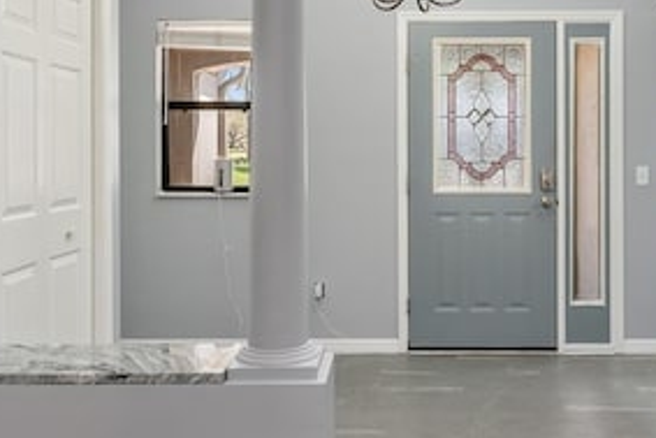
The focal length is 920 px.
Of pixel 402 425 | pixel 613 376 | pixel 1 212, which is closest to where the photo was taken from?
pixel 1 212

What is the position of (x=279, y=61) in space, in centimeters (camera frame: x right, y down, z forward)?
(-13, -43, 253)

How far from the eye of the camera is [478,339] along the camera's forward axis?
18.4 feet

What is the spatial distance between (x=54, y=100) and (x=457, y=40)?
9.17 feet

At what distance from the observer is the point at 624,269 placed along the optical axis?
5.49m

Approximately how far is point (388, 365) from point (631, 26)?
2489 mm

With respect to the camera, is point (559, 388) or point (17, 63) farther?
point (559, 388)

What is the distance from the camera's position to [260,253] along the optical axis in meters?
2.56

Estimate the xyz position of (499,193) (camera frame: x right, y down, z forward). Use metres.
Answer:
(1.05, -0.16, 5.59)

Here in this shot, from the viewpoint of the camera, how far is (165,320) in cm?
572

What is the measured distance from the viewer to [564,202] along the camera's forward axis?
554cm

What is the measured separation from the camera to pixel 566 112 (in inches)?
217

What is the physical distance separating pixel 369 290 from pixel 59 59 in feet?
8.70

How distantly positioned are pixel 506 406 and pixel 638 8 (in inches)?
102

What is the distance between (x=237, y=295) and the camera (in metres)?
5.69

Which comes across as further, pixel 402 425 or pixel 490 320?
pixel 490 320

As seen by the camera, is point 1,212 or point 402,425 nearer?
point 1,212

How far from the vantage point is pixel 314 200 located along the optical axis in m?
5.58

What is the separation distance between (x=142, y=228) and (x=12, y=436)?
3.23 metres

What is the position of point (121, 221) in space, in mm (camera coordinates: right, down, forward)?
(-1245, 12, 5724)

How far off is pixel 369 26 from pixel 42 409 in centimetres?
360

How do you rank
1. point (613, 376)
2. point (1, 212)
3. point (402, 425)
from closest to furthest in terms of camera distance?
1. point (1, 212)
2. point (402, 425)
3. point (613, 376)

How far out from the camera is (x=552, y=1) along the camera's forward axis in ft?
18.0
